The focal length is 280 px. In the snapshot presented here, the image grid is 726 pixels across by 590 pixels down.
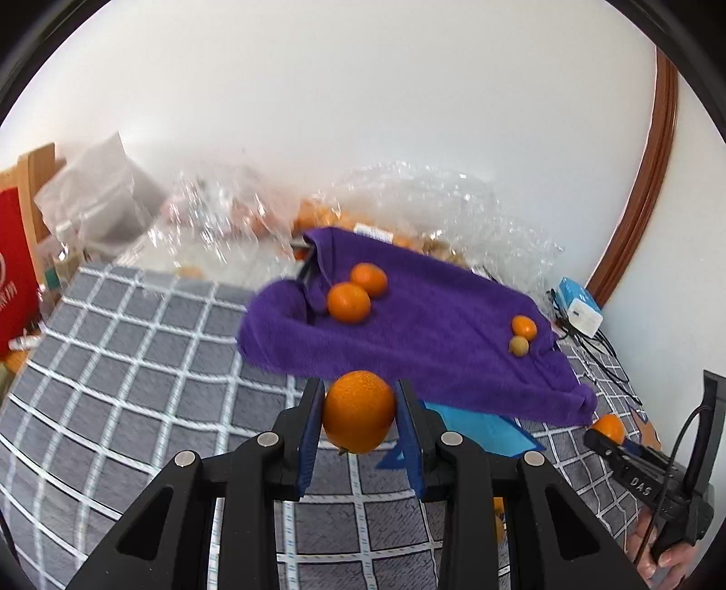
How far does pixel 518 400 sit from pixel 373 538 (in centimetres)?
17.3

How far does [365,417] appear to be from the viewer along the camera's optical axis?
3.98 inches

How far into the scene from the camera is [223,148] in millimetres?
383

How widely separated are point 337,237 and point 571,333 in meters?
0.451

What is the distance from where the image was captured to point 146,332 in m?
0.183

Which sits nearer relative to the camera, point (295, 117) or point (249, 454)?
point (249, 454)

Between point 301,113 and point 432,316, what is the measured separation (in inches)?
14.84

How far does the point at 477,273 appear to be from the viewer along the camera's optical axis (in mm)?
398

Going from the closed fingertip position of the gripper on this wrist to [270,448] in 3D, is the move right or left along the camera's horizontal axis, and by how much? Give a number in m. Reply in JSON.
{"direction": "left", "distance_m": 0.025}

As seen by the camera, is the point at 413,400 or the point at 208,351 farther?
the point at 208,351

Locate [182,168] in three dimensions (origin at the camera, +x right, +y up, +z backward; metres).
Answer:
(-0.328, 0.275, -0.391)

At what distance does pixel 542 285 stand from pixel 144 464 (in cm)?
62.7

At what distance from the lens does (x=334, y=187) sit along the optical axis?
1.253 ft

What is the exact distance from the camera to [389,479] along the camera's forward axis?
0.161 m

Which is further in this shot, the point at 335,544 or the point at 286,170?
the point at 286,170

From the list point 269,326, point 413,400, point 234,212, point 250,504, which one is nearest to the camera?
point 250,504

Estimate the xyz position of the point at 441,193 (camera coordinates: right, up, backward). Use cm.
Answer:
(11.9, 17.6, -36.3)

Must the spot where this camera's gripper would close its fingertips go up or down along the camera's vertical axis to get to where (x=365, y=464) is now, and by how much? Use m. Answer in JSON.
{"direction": "down", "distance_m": 0.064}

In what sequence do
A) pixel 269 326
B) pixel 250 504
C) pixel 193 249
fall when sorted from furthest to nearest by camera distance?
pixel 193 249 → pixel 269 326 → pixel 250 504

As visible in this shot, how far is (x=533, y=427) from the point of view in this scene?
22.5 cm

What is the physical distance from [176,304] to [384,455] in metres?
0.213

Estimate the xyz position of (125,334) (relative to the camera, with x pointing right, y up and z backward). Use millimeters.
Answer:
(-194, -16, -173)

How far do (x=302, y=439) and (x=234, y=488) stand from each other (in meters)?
0.027

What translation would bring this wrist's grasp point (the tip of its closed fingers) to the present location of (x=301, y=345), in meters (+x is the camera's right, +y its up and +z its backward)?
(-0.040, 0.014, -0.064)

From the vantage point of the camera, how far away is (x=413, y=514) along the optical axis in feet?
0.464

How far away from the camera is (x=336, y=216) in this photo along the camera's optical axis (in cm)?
38.8

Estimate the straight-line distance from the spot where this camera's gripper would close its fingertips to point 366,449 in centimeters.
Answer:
3.2
